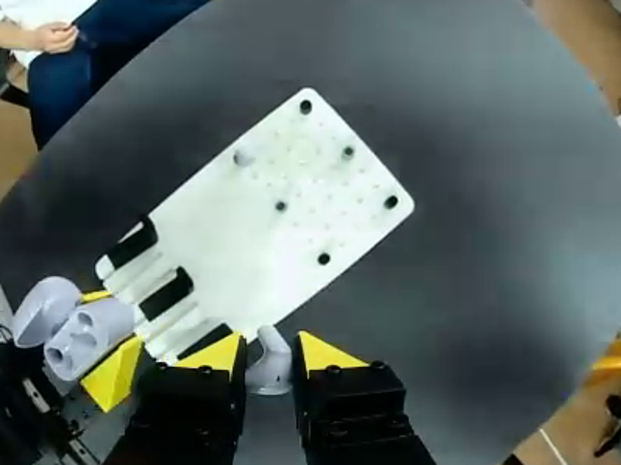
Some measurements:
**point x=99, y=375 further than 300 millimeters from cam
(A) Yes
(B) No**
(B)

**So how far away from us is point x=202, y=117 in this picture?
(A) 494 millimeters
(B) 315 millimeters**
(B)

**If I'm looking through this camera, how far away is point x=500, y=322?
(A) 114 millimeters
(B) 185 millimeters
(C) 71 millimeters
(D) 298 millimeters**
(D)

